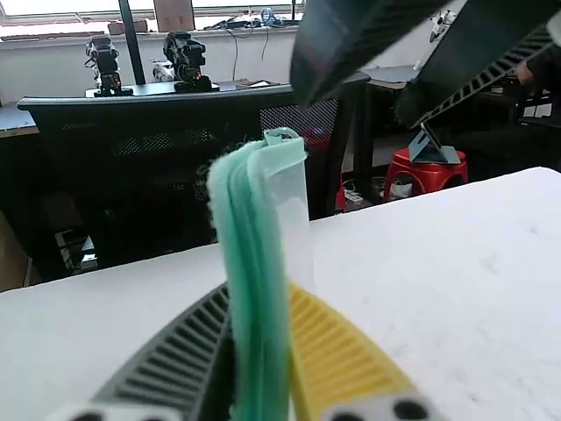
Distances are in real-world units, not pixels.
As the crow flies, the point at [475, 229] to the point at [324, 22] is 19 inches.
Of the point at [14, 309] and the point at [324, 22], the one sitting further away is the point at [14, 309].
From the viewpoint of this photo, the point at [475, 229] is 20 inches away.
